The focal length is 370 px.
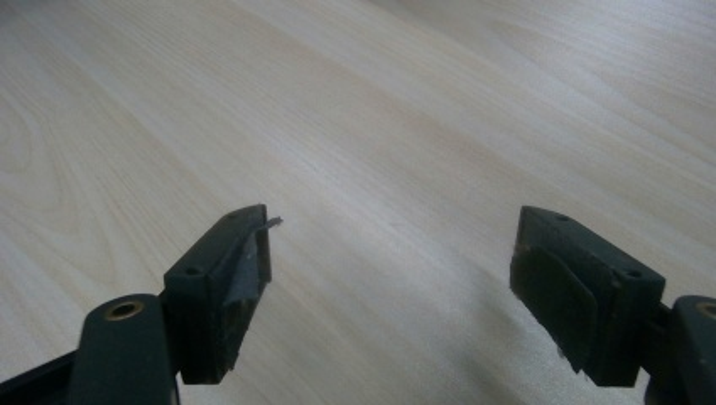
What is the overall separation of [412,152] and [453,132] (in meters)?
0.02

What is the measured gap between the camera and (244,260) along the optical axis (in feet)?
0.25

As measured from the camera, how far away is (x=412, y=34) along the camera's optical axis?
0.18 meters

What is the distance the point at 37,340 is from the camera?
0.417 ft

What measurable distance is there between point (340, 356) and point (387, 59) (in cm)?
13.1

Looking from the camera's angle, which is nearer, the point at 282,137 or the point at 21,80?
the point at 282,137

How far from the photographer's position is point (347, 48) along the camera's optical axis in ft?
0.58

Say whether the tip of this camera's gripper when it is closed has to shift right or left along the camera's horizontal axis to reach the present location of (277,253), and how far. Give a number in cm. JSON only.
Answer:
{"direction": "left", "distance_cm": 3.8}

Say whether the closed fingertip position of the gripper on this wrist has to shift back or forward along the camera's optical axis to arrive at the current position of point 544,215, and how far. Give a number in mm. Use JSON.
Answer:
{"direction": "back", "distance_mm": 25}

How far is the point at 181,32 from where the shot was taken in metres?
0.19

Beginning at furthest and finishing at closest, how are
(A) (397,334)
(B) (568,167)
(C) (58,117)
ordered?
1. (C) (58,117)
2. (B) (568,167)
3. (A) (397,334)

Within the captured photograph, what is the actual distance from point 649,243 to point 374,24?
15.1cm

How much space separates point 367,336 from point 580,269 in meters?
0.07

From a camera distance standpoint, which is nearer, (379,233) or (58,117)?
(379,233)

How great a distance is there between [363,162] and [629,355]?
10.4 centimetres

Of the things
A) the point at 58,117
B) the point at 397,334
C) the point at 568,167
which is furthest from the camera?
the point at 58,117

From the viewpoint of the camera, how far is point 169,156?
0.16 m

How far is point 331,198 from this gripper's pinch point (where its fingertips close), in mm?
37

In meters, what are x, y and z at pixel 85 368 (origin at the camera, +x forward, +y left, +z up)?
(0.049, 0.037, -0.023)

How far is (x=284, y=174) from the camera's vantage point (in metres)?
0.15

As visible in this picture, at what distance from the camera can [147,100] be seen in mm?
173

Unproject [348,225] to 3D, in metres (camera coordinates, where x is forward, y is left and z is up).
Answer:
(0.138, 0.003, -0.009)

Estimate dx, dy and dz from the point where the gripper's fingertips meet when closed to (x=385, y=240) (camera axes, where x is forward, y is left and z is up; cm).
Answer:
(2.2, -0.2, -0.7)

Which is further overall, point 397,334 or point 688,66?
point 688,66

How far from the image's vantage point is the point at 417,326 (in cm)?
12.0

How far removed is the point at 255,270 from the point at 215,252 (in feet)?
0.06

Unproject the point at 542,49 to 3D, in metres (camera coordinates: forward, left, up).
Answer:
(0.169, -0.086, 0.071)
